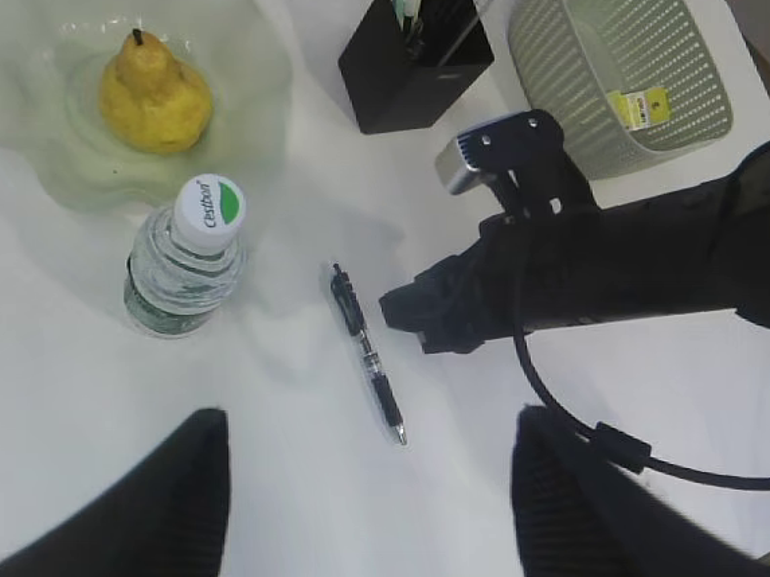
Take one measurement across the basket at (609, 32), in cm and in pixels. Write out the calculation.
Real size: about 17.3 cm
Opposite edges: (530, 99), (698, 32)
Size in pixels = sqrt((698 - 530)^2 + (99 - 32)^2) = 181 px
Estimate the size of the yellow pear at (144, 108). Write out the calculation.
Real size: about 6.8 cm
Opposite edges: (120, 138), (183, 64)
Size in pixels = sqrt((183 - 120)^2 + (138 - 64)^2) = 97 px
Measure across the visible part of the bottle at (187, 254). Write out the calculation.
Real size: about 6.1 cm
Opposite edges: (148, 219), (230, 293)
Size in pixels = sqrt((230 - 148)^2 + (293 - 219)^2) = 110 px
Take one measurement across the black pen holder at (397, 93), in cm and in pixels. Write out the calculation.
Real size: about 9.9 cm
Opposite edges: (353, 36), (457, 98)
Size in pixels = sqrt((457 - 353)^2 + (98 - 36)^2) = 121 px
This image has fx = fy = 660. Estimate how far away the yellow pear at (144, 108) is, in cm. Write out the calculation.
Distance = focal length * real size / size in pixels = 660 * 6.8 / 97 = 46.3 cm
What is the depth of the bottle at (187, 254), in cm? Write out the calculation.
Distance = focal length * real size / size in pixels = 660 * 6.1 / 110 = 36.6 cm
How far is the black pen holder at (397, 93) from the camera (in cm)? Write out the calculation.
Distance = focal length * real size / size in pixels = 660 * 9.9 / 121 = 54.0 cm
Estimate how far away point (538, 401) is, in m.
0.560
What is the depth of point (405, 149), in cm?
58.3
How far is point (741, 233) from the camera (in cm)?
26.7
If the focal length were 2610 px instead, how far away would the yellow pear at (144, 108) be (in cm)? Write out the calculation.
Distance = focal length * real size / size in pixels = 2610 * 6.8 / 97 = 183.0 cm
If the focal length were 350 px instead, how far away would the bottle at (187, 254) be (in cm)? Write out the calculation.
Distance = focal length * real size / size in pixels = 350 * 6.1 / 110 = 19.4 cm
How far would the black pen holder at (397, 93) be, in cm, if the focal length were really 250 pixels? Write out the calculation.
Distance = focal length * real size / size in pixels = 250 * 9.9 / 121 = 20.5 cm
